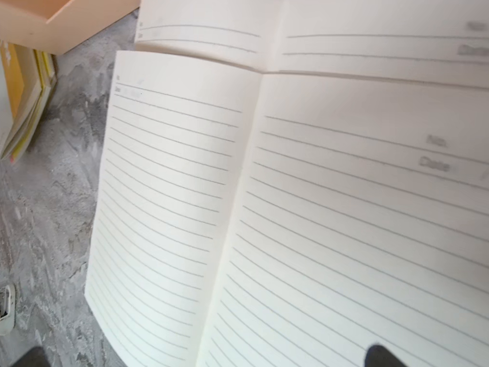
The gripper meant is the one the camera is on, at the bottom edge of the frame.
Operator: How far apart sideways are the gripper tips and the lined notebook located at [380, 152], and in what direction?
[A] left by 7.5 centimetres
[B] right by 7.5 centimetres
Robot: B
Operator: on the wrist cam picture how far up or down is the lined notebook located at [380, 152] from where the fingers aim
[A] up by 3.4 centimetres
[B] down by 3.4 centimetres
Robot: A
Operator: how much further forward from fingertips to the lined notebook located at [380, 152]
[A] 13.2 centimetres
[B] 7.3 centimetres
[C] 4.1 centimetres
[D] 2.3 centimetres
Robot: B
